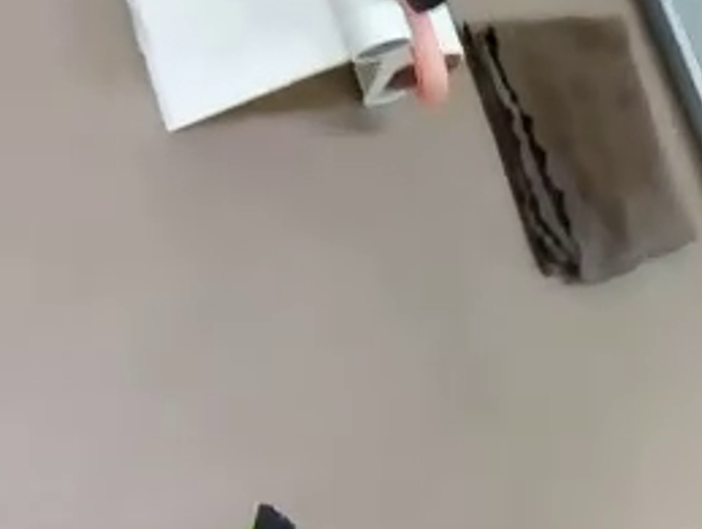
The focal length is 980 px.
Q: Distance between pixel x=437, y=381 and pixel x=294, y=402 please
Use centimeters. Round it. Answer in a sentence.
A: Pixel x=437, y=381 and pixel x=294, y=402 sit about 9 cm from each other.
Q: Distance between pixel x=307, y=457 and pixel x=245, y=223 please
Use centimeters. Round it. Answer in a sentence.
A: Pixel x=307, y=457 and pixel x=245, y=223 sit about 10 cm from each other.
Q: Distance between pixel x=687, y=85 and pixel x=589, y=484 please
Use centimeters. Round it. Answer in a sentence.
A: Pixel x=687, y=85 and pixel x=589, y=484 sit about 35 cm from each other.
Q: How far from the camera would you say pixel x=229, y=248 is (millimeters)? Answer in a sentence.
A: The camera sees pixel x=229, y=248 at a depth of 422 mm.
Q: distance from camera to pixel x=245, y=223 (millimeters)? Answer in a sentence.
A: In this image, the depth of pixel x=245, y=223 is roughly 432 mm.
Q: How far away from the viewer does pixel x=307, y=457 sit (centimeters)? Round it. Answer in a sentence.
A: Seen from the camera, pixel x=307, y=457 lies at a depth of 42 cm.
